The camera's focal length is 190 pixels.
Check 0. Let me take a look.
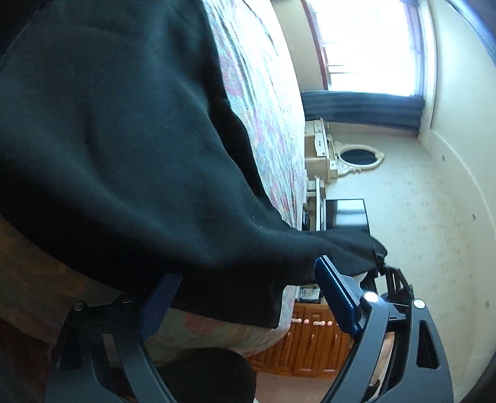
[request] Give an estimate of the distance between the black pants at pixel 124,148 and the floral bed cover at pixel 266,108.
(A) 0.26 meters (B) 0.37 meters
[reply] B
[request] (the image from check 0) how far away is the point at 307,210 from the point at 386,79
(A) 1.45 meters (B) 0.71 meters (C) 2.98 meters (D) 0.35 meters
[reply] C
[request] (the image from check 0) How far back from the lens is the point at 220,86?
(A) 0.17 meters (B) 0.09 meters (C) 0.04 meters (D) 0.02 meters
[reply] A
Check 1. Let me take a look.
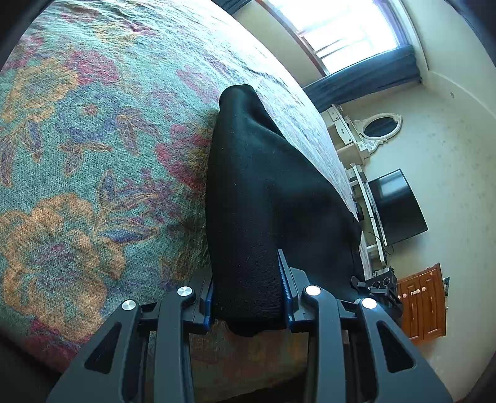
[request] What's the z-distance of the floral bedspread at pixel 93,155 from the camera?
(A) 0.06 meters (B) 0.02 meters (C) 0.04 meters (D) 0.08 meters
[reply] D
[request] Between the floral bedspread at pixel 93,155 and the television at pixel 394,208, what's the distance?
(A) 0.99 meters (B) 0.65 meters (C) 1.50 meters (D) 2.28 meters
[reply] D
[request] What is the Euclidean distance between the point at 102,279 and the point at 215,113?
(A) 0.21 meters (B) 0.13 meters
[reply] A
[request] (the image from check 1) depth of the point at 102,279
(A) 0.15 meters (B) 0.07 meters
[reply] B
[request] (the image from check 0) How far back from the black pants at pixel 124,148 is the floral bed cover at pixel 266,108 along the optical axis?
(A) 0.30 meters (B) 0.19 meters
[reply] A
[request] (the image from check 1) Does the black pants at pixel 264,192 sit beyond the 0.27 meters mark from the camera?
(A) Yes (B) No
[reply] B
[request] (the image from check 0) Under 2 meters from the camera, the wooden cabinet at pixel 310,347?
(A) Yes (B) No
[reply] A
